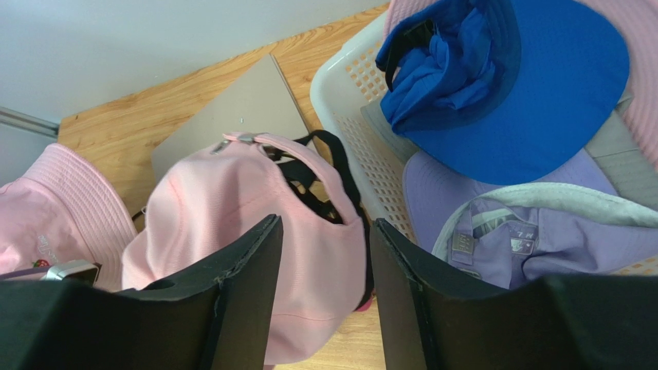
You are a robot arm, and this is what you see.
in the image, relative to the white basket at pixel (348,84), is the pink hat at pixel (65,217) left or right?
Left.
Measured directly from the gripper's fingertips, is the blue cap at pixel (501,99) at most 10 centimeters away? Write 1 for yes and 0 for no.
0
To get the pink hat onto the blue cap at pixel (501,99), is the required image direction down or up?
Up.
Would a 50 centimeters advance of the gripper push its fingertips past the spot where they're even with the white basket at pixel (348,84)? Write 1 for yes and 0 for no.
1
